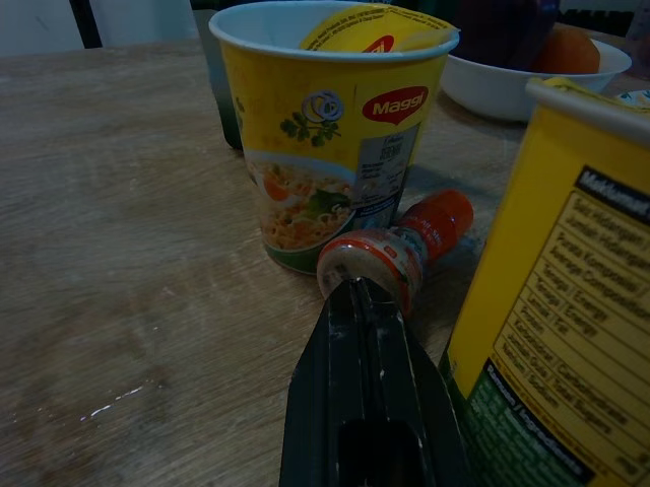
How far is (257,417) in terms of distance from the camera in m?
0.149

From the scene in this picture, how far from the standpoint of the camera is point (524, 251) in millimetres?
75

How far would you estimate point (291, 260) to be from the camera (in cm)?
19.9

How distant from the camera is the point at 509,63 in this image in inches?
12.27

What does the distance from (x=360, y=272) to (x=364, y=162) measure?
0.044 metres

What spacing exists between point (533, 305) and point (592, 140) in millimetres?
30

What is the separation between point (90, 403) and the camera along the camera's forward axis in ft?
0.492

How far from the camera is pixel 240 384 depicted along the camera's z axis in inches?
6.24

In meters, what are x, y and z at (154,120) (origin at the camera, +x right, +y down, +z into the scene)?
(-0.149, -0.105, 0.342)

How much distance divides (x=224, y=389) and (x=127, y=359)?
0.146 feet

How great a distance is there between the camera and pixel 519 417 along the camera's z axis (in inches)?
3.23

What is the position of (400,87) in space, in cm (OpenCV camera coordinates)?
(2.5, -5.4, 14.0)

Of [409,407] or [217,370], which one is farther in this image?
[217,370]

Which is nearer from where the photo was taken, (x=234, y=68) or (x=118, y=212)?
(x=234, y=68)

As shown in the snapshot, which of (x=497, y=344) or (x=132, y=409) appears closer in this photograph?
(x=497, y=344)

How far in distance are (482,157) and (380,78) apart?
7.58 inches

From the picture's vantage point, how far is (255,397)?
0.507ft

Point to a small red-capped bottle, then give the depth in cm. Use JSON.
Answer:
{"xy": [390, 255], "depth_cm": 15.7}
